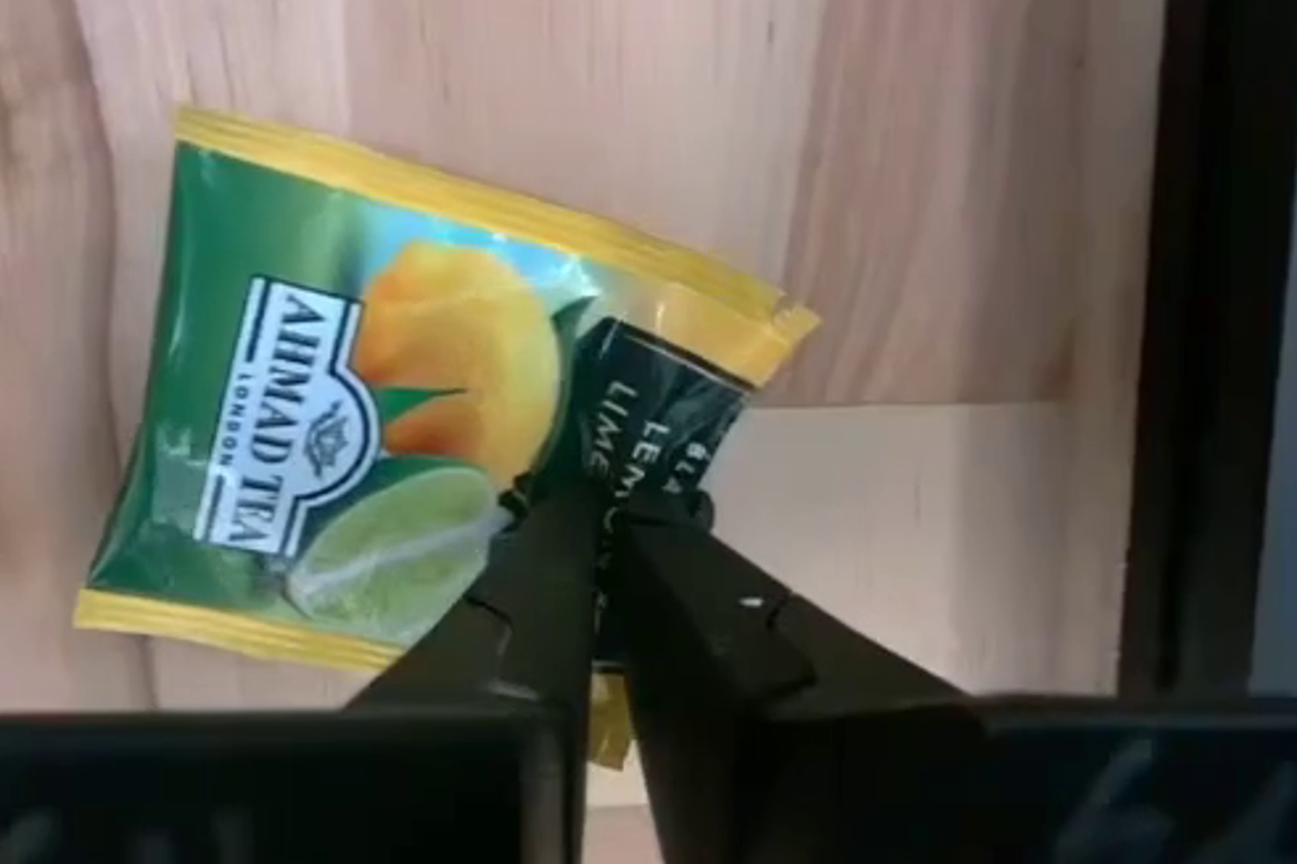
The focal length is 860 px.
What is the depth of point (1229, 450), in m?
0.095
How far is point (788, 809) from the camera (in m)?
0.053
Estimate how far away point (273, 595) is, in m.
0.106
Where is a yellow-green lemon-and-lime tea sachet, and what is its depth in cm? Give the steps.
Pixel: (442, 350)
Edges: (151, 369), (699, 482)
Apparent size = sqrt((699 - 151)**2 + (482 - 369)**2) = 560 px
Real size ~ 6.6 cm
Depth = focal length * real size / apparent size = 860 * 6.6 / 560 = 10.1 cm
